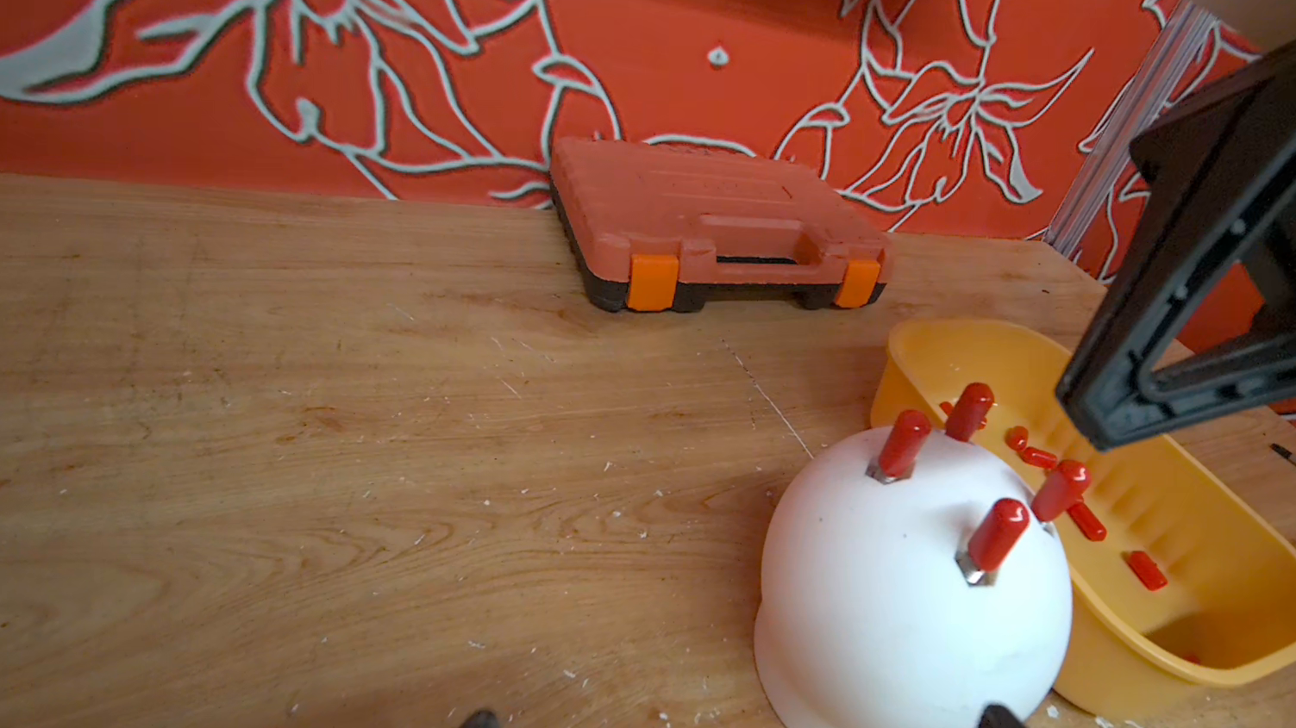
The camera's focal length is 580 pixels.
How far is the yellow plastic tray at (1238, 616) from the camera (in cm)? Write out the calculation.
Real size ~ 24.9 cm
Edge pixels: (970, 321), (1224, 687)
Apparent size = sqrt((1224 - 970)**2 + (687 - 321)**2) = 446 px
Depth = focal length * real size / apparent size = 580 * 24.9 / 446 = 32.4 cm
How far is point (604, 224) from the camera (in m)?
0.402
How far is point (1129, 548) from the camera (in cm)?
37.5
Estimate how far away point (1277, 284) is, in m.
0.145
